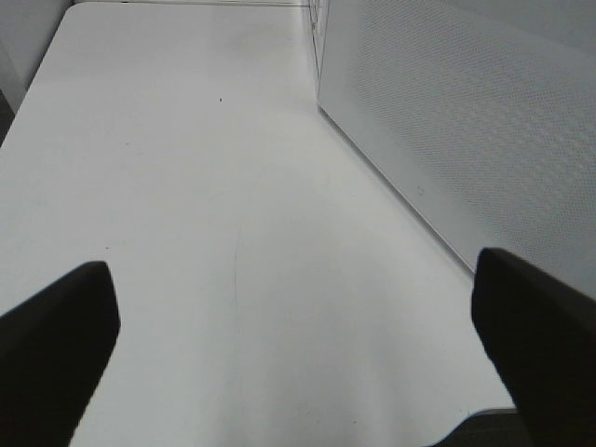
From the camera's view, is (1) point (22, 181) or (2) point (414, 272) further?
(1) point (22, 181)

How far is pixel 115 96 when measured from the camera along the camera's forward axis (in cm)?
54.9

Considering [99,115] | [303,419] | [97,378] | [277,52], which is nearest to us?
[97,378]

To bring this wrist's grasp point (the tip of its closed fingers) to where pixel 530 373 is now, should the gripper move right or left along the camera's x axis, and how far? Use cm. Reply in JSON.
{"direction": "right", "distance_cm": 5.0}

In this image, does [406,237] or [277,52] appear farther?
[277,52]

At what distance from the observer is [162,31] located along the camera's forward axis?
2.091ft

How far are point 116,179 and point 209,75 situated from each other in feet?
0.625

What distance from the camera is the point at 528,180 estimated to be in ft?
1.025

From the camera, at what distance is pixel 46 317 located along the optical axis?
0.299ft

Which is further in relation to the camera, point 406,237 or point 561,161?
point 406,237

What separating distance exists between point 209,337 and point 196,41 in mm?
420

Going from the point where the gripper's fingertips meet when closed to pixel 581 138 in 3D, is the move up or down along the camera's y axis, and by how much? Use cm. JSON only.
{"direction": "up", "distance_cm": 6.9}

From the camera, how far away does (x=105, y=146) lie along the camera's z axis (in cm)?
49.8

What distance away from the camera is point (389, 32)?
15.12 inches

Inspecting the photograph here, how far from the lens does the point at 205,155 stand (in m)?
0.496

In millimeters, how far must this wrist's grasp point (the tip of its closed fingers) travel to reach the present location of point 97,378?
50

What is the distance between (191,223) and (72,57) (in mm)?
315

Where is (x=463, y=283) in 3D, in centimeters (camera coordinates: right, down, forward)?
(15.0, 7.2, 41.4)

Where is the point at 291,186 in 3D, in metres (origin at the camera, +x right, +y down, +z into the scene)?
(-0.005, -0.017, 0.475)

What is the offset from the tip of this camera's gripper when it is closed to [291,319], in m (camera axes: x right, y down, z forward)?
(-0.004, 0.066, 0.264)

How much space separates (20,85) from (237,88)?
9.74 inches

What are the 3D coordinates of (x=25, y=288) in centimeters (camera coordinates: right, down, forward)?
(-22.8, 7.2, 39.2)

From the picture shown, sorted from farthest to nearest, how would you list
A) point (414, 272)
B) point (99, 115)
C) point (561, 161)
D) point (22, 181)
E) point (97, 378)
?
point (99, 115)
point (22, 181)
point (414, 272)
point (561, 161)
point (97, 378)

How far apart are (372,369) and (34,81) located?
1.655 feet

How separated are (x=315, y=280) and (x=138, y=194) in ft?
0.649

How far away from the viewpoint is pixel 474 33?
309 mm

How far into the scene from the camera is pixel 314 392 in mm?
350
